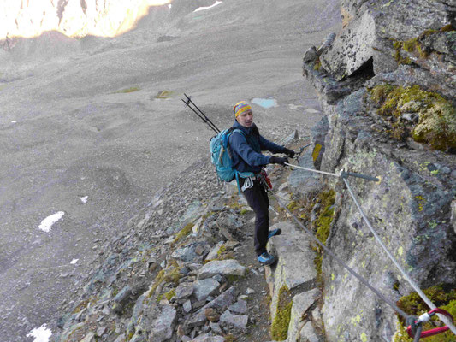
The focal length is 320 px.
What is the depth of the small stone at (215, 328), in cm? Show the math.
Endpoints: (209, 322), (222, 333)
Real size ≈ 32.7 cm
Size in the image = √((222 − 209)² + (333 − 322)²) = 17 px
Distance from the camera = focal length × real size ÷ size in the image = 320 × 32.7 ÷ 17 = 615.5 cm
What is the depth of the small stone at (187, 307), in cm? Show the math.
Endpoints: (187, 299), (187, 313)
Real size ≈ 29.5 cm
Size in the image = 313 − 299 = 14 px
Distance from the camera = focal length × real size ÷ size in the image = 320 × 29.5 ÷ 14 = 674.3 cm
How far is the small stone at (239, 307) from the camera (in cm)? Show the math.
Endpoints: (228, 307), (247, 307)
Real size ≈ 38.2 cm
Size in the image = 247 − 228 = 19 px
Distance from the camera = focal length × real size ÷ size in the image = 320 × 38.2 ÷ 19 = 643.4 cm
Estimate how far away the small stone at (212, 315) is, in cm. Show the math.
Endpoints: (205, 314), (220, 314)
Real size ≈ 29.4 cm
Size in the image = 220 − 205 = 15 px
Distance from the camera = focal length × real size ÷ size in the image = 320 × 29.4 ÷ 15 = 627.2 cm
